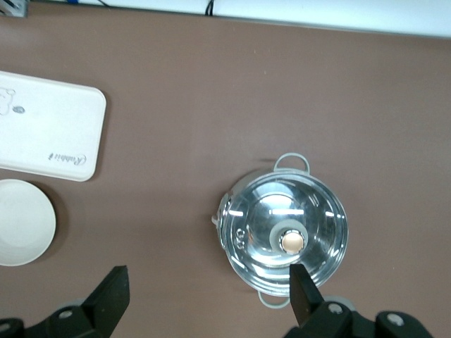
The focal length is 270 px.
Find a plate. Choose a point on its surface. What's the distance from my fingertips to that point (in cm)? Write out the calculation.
Where the fingertips would meet: at (209, 269), depth ≈ 16.4 cm
Plate: at (27, 213), depth ≈ 63.9 cm
Ahead = object depth - fingertip depth = 63.9 - 16.4 = 47.5 cm
Right of the fingertips ≈ -46.3 cm
Down from the fingertips ≈ 4.2 cm
Total distance = sqrt(ahead^2 + right^2 + down^2) = sqrt(47.5^2 + (-46.3)^2 + 4.2^2) = 66.5 cm
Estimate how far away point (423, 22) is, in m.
0.65
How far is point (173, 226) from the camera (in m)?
0.65
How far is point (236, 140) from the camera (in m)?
0.65
